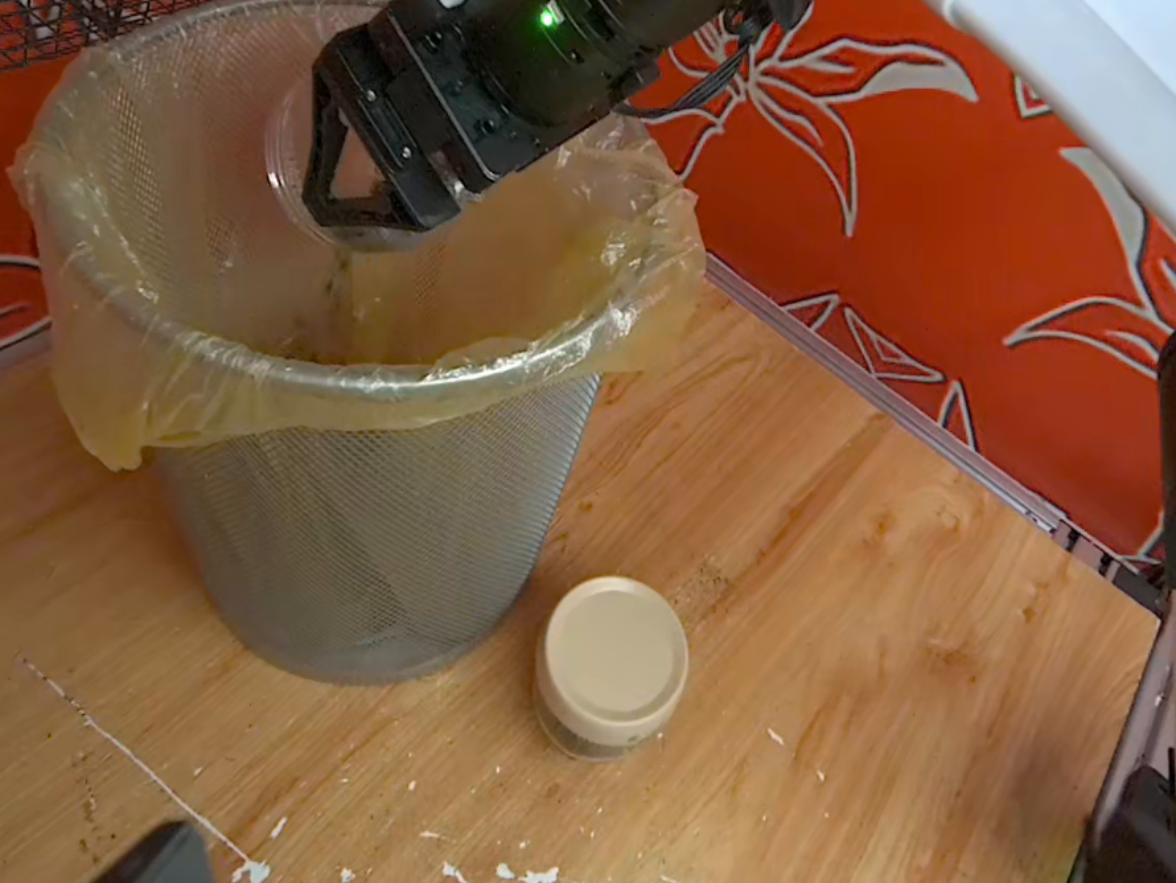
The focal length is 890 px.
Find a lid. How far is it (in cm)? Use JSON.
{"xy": [613, 651], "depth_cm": 48.3}
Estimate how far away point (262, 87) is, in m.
0.460
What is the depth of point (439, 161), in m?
0.328
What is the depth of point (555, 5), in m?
0.297
